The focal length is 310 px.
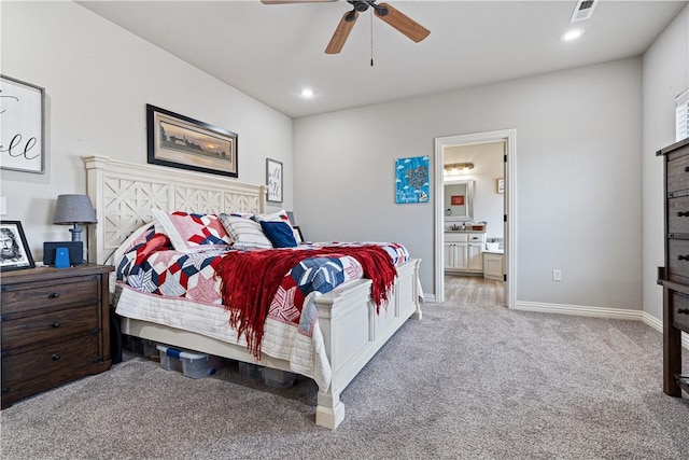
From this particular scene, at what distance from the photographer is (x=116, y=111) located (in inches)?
102

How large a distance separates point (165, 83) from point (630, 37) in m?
4.29

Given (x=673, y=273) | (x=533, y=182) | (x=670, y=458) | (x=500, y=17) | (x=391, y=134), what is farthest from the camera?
(x=391, y=134)

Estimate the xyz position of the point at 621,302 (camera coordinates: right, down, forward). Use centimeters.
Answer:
(287, 75, 321)

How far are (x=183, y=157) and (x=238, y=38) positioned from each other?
4.12 ft

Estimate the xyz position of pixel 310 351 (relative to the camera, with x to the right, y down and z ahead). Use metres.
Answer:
(-0.17, 0.60, 1.52)

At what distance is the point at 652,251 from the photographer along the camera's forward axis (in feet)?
9.64

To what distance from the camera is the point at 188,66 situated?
126 inches

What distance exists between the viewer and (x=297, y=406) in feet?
5.46

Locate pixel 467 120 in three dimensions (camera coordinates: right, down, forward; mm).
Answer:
(1516, -1351, 3812)

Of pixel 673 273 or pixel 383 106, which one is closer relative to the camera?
pixel 673 273

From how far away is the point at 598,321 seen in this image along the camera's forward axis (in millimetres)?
3115

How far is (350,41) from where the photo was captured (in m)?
2.82

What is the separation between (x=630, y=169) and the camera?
3.18m

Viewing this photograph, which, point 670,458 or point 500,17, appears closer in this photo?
point 670,458

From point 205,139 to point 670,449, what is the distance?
4.02 meters

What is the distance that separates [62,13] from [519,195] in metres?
4.43

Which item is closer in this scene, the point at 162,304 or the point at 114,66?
the point at 162,304

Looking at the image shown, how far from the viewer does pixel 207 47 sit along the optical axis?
2914mm

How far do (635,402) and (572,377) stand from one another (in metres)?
0.32

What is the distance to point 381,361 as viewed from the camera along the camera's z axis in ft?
7.26

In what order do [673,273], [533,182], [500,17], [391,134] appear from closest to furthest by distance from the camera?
[673,273] → [500,17] → [533,182] → [391,134]

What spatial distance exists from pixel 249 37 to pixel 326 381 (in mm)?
2861
